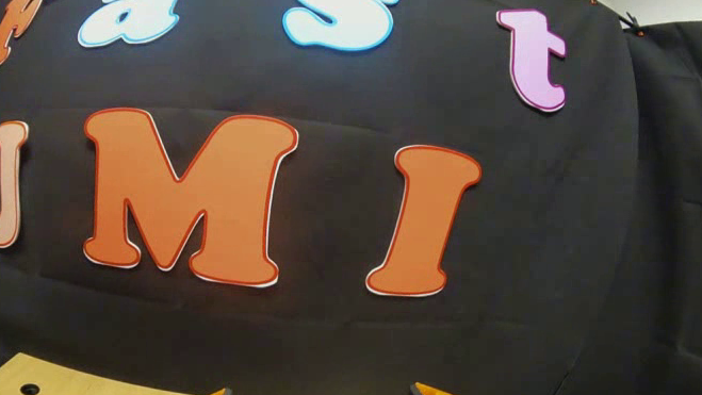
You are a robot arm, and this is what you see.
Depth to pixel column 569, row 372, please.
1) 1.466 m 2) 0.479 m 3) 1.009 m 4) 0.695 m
4) 0.695 m
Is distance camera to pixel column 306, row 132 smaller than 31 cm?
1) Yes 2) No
2) No
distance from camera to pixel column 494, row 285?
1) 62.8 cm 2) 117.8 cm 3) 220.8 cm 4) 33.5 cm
1) 62.8 cm
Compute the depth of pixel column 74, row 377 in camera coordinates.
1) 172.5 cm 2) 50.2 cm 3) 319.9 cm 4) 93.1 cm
2) 50.2 cm
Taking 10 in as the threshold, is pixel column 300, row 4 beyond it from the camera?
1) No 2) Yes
2) Yes
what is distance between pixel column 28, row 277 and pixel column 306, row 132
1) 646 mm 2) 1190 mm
1) 646 mm
